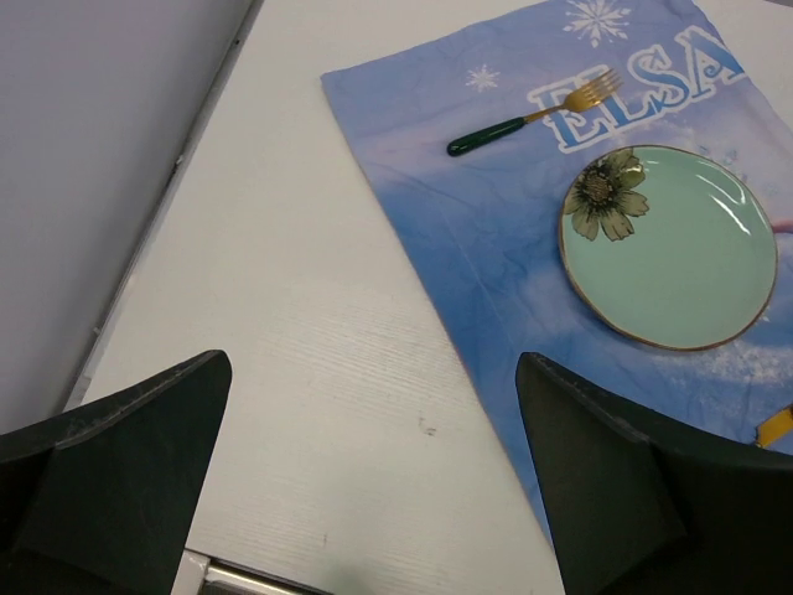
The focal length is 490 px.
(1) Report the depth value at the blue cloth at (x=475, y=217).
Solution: 449 mm
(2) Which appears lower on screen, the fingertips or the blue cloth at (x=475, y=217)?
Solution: the fingertips
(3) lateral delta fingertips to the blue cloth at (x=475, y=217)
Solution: 82 mm to the right
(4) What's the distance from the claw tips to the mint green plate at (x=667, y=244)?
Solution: 399 mm
